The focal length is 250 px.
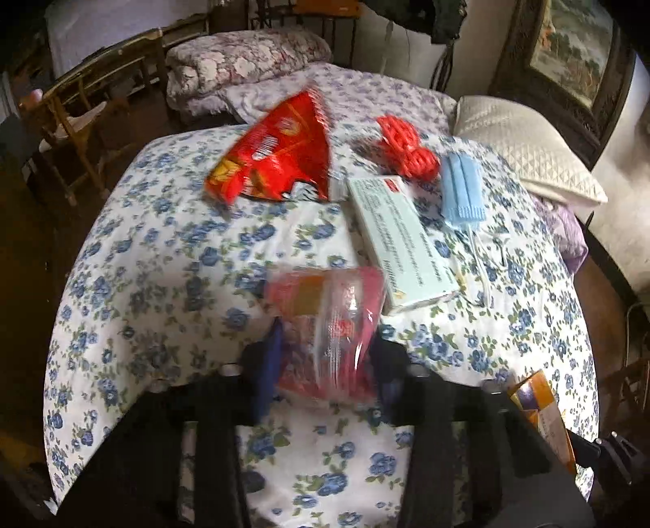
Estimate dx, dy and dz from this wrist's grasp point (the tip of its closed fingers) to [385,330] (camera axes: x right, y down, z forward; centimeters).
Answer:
(3.4, 0.5, 0.5)

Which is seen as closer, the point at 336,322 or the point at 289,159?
the point at 336,322

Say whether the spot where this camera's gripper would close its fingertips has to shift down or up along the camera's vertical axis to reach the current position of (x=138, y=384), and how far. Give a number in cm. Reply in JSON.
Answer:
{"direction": "down", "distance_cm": 4.0}

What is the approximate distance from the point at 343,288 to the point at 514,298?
5.65 inches

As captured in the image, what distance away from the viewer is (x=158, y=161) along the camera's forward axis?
0.215 metres

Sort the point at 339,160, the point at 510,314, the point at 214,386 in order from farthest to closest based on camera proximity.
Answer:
the point at 339,160, the point at 510,314, the point at 214,386

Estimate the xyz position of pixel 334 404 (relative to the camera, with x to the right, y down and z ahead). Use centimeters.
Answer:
(0.5, 7.3, 11.2)

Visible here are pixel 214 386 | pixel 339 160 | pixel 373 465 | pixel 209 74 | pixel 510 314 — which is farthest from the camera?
pixel 209 74

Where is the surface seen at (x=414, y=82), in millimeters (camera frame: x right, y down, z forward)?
(506, -1007, 1085)

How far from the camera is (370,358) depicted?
9.5cm

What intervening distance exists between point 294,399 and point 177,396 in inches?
2.58

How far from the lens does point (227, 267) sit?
0.153 metres

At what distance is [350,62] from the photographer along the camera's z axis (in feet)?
4.268

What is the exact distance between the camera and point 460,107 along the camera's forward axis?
71.0 cm

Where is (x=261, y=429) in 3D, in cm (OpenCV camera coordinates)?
(-3.2, 8.5, 10.2)

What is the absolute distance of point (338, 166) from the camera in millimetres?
216

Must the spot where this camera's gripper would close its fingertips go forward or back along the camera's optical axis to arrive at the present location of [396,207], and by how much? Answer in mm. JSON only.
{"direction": "forward", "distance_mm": 27}

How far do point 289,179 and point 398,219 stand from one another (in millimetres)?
81

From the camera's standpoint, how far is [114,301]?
131 millimetres

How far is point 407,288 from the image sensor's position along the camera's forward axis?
0.131 meters

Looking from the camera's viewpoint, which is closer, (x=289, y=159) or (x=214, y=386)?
(x=214, y=386)

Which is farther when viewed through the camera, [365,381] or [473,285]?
[473,285]

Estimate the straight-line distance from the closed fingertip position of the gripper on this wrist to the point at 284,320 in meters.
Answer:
0.031

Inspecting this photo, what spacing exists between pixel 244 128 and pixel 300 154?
0.136 metres

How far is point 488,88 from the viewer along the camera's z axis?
2.416 ft

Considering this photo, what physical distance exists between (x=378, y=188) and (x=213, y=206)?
0.127m

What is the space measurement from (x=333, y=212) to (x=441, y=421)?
154mm
